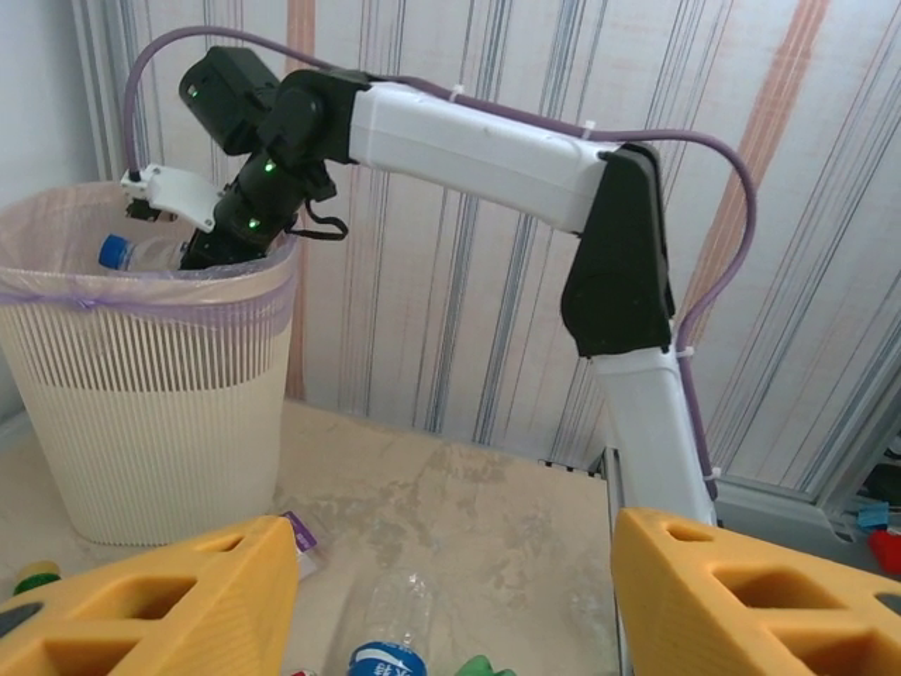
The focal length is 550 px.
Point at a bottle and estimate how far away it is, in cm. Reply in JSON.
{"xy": [399, 613], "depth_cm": 45.6}
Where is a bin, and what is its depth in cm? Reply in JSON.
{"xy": [151, 373], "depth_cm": 42.9}
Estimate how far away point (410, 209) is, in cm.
69.2
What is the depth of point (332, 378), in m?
0.83
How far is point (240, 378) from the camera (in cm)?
46.7
